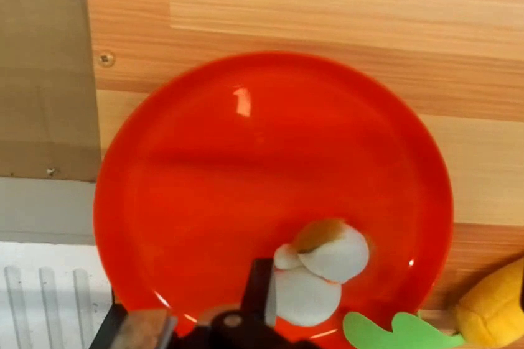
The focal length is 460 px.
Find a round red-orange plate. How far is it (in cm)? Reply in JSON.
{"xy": [272, 144], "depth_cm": 23.2}
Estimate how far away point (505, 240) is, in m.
0.265
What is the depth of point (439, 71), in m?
0.224
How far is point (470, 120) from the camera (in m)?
0.235
